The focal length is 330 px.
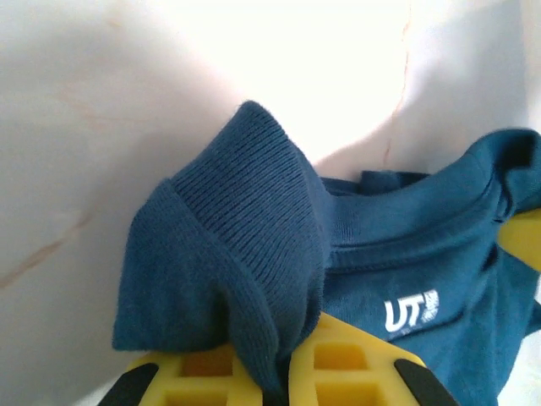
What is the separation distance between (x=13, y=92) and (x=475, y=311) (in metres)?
0.212

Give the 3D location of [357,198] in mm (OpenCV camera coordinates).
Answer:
(31, -1, 119)

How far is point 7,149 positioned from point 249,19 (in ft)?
0.240

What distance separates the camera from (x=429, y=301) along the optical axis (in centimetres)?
13.1

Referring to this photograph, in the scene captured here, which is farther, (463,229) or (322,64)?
(463,229)

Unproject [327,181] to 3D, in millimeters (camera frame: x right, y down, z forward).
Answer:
(21, -8, 125)

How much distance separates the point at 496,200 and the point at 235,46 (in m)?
0.138

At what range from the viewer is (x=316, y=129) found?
0.121 meters

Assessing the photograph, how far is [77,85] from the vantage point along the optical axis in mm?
75

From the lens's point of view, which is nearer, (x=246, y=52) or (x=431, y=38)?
(x=246, y=52)

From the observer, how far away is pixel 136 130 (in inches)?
3.30

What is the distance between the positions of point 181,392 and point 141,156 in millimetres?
56

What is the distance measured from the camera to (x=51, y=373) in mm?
77

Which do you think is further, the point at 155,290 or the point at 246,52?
the point at 246,52

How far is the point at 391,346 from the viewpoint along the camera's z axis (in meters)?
0.069

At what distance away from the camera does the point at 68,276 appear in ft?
0.255

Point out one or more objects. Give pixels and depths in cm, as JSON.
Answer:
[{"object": "inside-out t-shirt", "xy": [221, 255], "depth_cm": 5.8}]

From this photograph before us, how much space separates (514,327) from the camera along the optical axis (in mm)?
198
